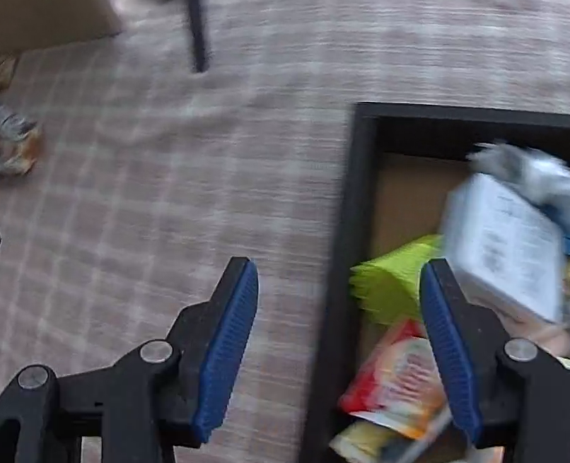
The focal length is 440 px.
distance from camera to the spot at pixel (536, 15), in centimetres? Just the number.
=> 26
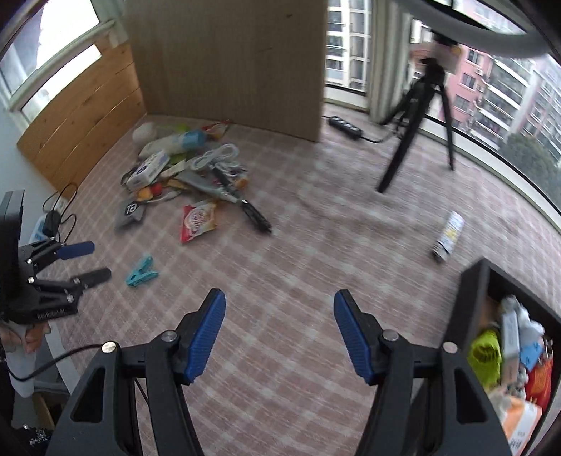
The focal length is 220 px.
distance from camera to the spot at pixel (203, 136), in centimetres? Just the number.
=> 34
